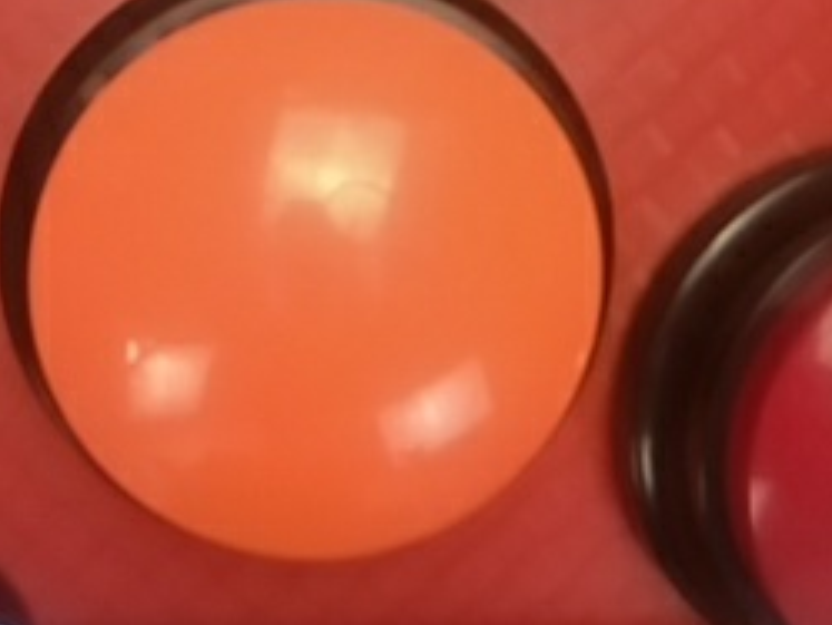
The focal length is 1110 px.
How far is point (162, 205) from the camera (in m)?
0.13
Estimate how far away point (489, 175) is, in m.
0.14
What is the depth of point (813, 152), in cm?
17.9
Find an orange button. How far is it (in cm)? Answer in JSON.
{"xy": [315, 282], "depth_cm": 13.4}
